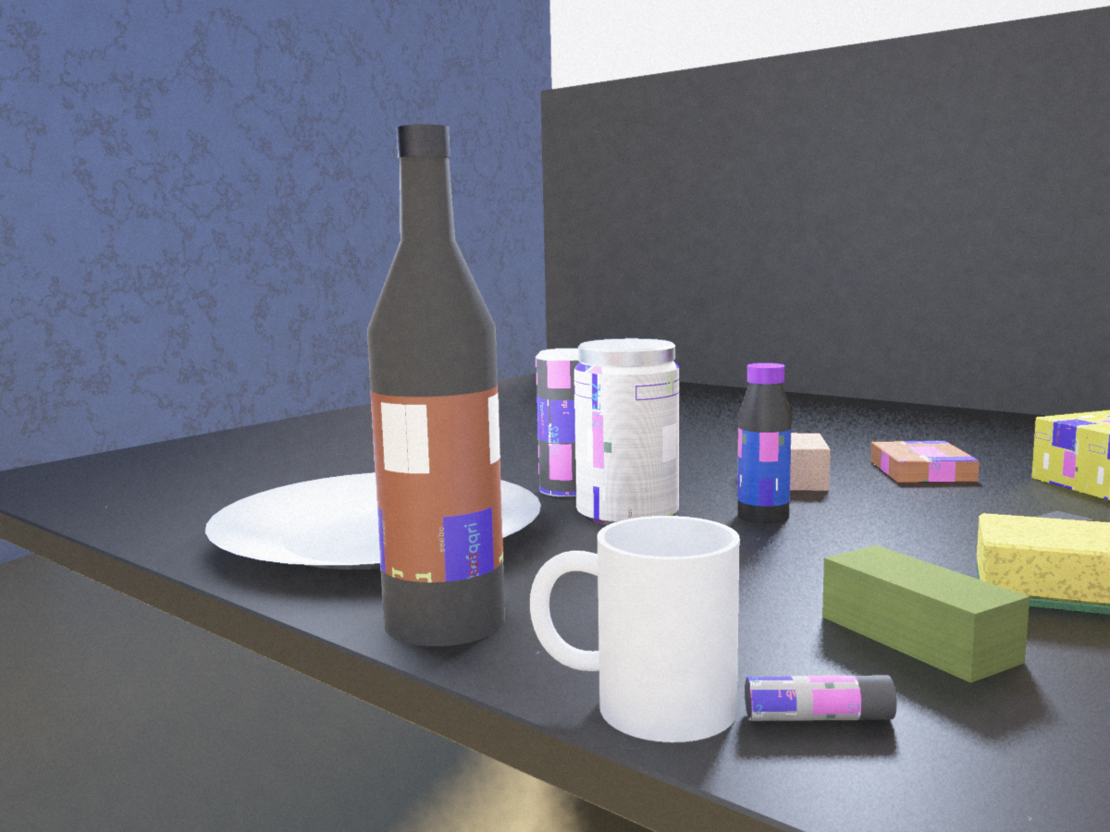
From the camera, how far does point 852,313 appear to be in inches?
54.19

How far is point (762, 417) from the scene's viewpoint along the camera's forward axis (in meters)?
0.785

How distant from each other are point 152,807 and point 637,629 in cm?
132.9

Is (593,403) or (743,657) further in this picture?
(593,403)

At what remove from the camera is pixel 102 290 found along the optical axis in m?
2.895

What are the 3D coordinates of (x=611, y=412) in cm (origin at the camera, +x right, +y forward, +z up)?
(4.6, 78.0, 0.3)

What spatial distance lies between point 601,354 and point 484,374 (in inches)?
9.16

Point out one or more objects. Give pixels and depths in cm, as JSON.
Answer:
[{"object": "jar", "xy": [626, 430], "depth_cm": 78.0}, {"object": "battery", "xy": [820, 698], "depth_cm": 46.7}]

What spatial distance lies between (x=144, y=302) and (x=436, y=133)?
9.119 feet

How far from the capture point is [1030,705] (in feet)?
1.596

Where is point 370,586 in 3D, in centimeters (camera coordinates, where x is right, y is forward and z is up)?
(-12.9, 67.5, -11.9)

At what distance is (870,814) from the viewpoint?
399 millimetres

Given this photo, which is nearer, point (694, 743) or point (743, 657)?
point (694, 743)

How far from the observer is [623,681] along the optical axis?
464 mm

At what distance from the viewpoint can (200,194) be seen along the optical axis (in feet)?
10.513

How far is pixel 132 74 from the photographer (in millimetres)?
2942

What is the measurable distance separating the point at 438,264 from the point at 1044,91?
964 mm

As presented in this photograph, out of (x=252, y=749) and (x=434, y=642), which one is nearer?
(x=434, y=642)
